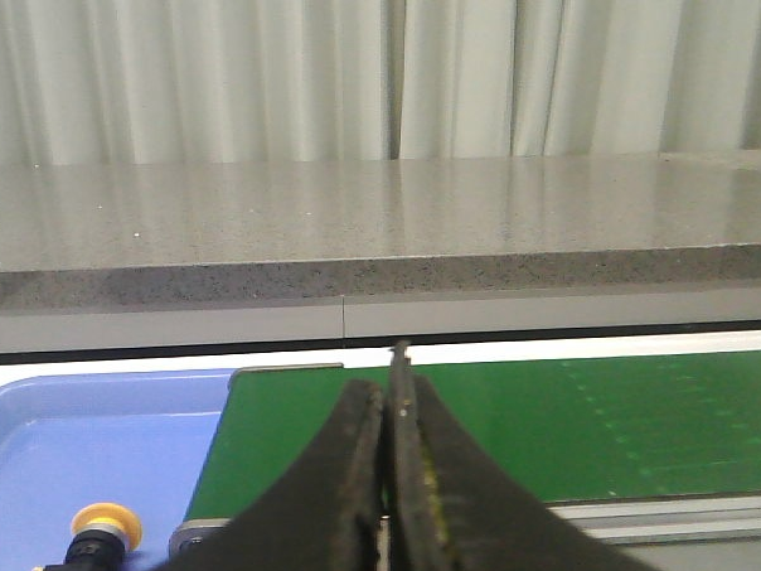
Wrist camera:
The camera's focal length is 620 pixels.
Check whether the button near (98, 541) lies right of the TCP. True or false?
false
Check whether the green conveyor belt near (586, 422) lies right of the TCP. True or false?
true
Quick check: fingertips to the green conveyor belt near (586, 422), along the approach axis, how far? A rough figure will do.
Close to 9 inches.
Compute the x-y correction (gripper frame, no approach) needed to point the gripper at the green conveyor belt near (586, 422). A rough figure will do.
The gripper should go 5 inches to the right and 6 inches down.
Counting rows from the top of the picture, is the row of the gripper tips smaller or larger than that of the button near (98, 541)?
The row number is smaller for the gripper tips.
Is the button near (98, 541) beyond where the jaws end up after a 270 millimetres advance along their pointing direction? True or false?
false
